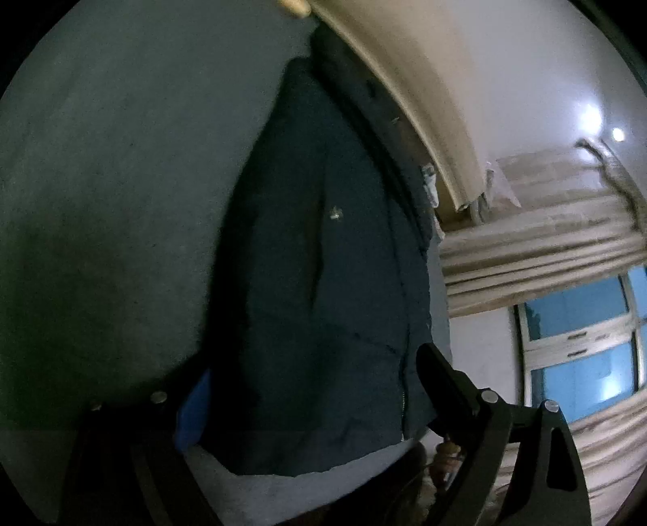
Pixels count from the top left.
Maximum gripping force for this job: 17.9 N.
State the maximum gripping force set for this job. The maximum gripping force is 17.9 N.
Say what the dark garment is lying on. The dark garment is lying on a grey fabric-covered surface.
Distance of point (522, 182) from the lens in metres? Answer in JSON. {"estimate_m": 1.46}
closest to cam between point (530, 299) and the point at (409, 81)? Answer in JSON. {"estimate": "point at (409, 81)"}
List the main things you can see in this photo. A dark garment, a grey fabric surface, a curved cream piece, a window, beige curtains and black gripper parts are in view.
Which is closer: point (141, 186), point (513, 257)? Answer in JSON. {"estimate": "point (141, 186)"}
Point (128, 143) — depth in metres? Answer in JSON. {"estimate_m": 0.08}
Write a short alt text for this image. A tilted wrist-camera view of a dark garment on a grey surface, with a curtained window in the background.
